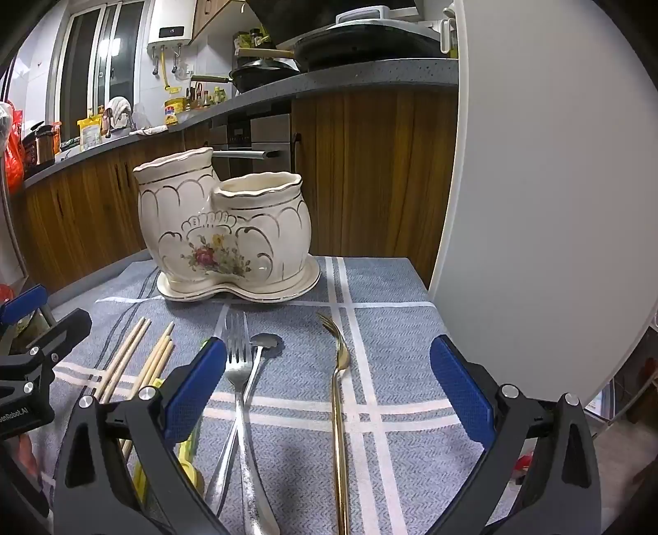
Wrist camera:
**Question:** What distance separates the spot at pixel (172, 337) from the spot at pixel (430, 457) (centimetres)? Roughly is fine. Spell it out.
**Answer:** twenty-four centimetres

**Question:** 10 centimetres — is the spot at pixel (197, 306) closer than that to the camera? (Y/N)
**Answer:** N

**Question:** Compare the depth of the spot at pixel (172, 337) and the spot at pixel (275, 106). Which is farther?
**Answer:** the spot at pixel (275, 106)

**Question:** Judging from the image, how far is the spot at pixel (197, 306) from the spot at pixel (208, 368) (centimetres)? Roughly is fine. Spell it out.
**Answer:** eighteen centimetres

**Question:** Can you tell how far the spot at pixel (208, 368) is from the camera (centimetres)? Roughly is fine. Spell it out.
**Answer:** nine centimetres

**Question:** how far apart the spot at pixel (275, 106) and the spot at pixel (221, 141)
Answer in centimetres. Roughly is fine. Spell it out.
**Answer:** thirty-six centimetres

**Question:** distance camera the spot at pixel (221, 141)
Answer in centimetres. Roughly is fine. Spell it out.
**Answer:** eighty-two centimetres

**Question:** With the spot at pixel (430, 457) as zero, what's the depth of the spot at pixel (251, 319) (centimetres)? Roughly is fine. Spell it out.
**Answer:** twelve centimetres

